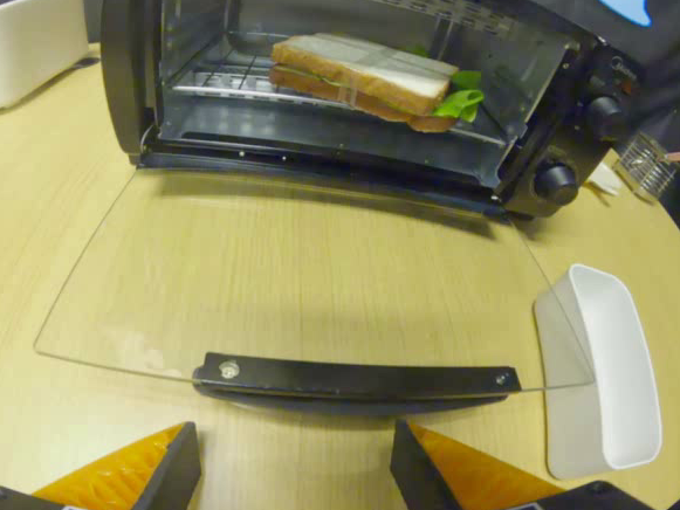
Prompt: Which is closest to the camera between the point at [321, 415] and the black toaster oven at [351, 66]?
Response: The point at [321, 415].

Prompt: The point at [74, 114] and the black toaster oven at [351, 66]: distance? A rough figure will do.
Response: Around 30 centimeters.

Prompt: In this picture, how far from the camera is the point at [393, 407]? A rough figure will do.
Response: Around 15 centimeters.

Prompt: How far is the point at [137, 19] to the point at [393, 407]? A rough figure will do.
Response: Around 26 centimeters.

Prompt: Determine whether the point at [74, 114] or the point at [137, 19] is closer to the camera.
Response: The point at [137, 19].

Prompt: Camera distance of the point at [145, 26]? A rough figure will do.
Response: Around 15 centimeters.

Prompt: Using depth, how far is the point at [321, 415] from the point at [231, 152]? A rough figure will do.
Response: Around 19 centimeters.

